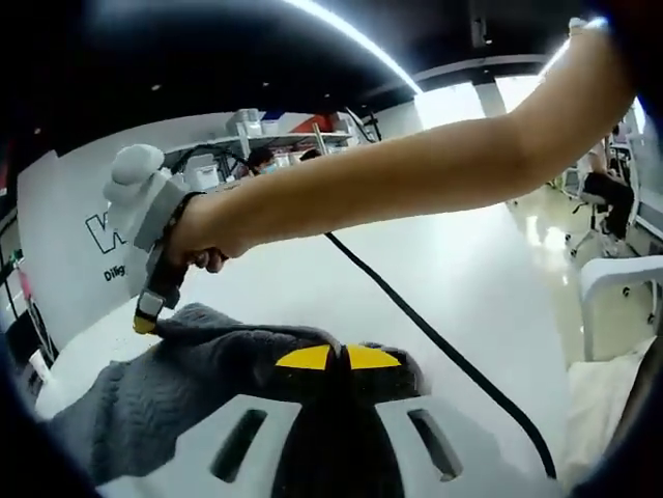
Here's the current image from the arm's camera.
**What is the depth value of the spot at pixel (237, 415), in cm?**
About 4.9 centimetres.

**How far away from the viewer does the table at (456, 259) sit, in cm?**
About 23.7 centimetres.

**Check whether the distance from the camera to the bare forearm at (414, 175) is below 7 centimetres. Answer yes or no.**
No.

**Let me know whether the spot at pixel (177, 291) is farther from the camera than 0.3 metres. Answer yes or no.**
No.

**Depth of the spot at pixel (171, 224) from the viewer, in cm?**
About 13.6 centimetres.

